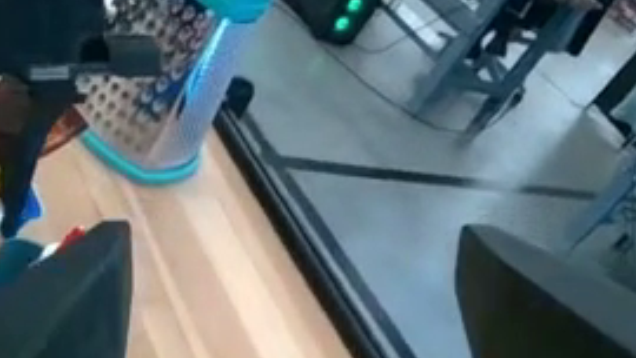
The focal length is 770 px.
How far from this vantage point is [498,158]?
3.815 metres

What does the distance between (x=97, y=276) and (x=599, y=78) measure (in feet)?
18.480

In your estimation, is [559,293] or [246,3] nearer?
[559,293]

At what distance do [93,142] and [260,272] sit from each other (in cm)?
19.6

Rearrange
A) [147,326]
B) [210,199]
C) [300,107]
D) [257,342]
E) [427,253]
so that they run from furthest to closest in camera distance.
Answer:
1. [300,107]
2. [427,253]
3. [210,199]
4. [257,342]
5. [147,326]

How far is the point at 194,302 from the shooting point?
622mm

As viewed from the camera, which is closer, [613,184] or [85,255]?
[85,255]

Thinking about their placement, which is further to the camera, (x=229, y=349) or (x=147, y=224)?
(x=147, y=224)

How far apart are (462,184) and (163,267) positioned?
111.71 inches

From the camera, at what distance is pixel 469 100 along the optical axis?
13.731 feet

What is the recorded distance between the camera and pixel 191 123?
708 mm

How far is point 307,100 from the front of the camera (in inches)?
126.71

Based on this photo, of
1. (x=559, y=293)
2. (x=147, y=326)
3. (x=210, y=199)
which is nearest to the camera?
(x=559, y=293)

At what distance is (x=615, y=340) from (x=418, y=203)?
9.708 ft

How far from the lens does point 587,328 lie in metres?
0.079

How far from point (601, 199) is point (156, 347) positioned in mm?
2986

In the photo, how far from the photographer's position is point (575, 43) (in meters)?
4.144

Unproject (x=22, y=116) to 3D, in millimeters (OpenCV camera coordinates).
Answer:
(-139, -29, 346)

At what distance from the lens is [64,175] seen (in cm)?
64.8

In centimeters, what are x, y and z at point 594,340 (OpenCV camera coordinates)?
(2.6, 1.5, 7.8)

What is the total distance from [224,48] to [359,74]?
3.136 metres

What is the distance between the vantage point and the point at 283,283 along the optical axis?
2.321ft

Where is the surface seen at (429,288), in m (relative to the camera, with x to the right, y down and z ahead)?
(0.354, 0.352, 2.580)
